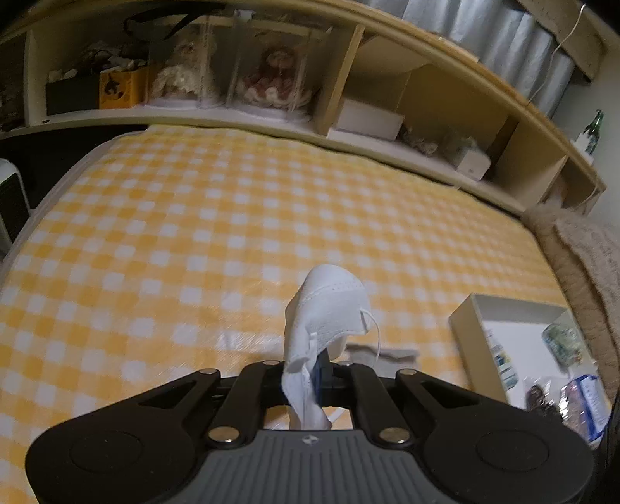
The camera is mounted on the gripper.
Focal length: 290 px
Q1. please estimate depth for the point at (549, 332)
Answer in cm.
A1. 38.5

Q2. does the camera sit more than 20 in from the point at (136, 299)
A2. No

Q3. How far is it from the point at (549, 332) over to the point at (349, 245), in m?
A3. 0.407

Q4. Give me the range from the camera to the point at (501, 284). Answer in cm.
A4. 44.3

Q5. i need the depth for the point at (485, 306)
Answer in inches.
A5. 13.7

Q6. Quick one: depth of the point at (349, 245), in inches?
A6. 14.8

